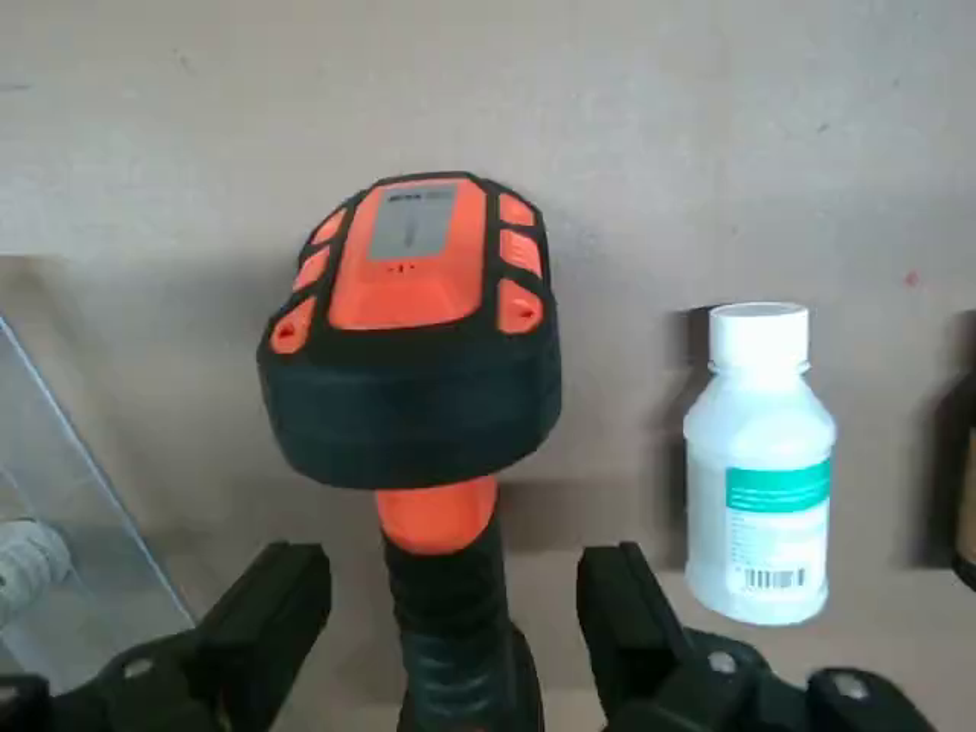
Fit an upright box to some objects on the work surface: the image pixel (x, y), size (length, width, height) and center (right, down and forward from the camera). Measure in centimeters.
1. white plastic bottle: [760, 441]; [9.8, 4.0, 4.4]; [8.5, 2.9, 19.3] cm

